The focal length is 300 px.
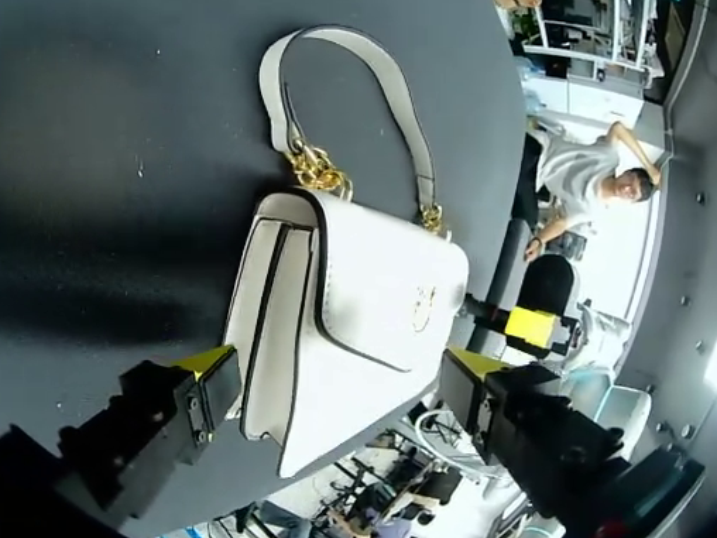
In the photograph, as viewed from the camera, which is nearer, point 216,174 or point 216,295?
point 216,174

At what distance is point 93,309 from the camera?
3.33 inches

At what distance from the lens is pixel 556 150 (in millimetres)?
1253

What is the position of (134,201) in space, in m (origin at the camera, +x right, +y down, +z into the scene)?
(-0.085, -0.025, 0.088)

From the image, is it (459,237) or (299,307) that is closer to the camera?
(299,307)

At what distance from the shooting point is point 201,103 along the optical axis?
9.5 centimetres

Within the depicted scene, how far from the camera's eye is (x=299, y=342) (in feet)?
0.362

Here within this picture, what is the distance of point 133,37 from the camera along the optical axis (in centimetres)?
6.0

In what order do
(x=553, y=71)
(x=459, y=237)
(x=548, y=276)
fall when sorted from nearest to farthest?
(x=548, y=276)
(x=459, y=237)
(x=553, y=71)

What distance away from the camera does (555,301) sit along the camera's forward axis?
0.276 metres

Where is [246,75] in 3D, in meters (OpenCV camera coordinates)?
(-0.048, -0.084, 0.104)

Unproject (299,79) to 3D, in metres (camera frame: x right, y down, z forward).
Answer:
(-0.028, -0.094, 0.125)

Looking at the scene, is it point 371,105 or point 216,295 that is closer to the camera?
point 216,295

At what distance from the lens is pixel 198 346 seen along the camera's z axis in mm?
132

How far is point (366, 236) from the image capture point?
12.5 centimetres

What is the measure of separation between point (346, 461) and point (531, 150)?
2318mm

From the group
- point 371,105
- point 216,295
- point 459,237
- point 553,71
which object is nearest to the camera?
point 216,295

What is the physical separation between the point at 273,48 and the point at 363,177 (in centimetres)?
10.2

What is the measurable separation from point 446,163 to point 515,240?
0.858 metres

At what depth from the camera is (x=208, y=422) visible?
7.9cm

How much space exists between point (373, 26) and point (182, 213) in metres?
0.163

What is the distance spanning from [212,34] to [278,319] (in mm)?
124

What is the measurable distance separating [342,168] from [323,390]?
0.123 m
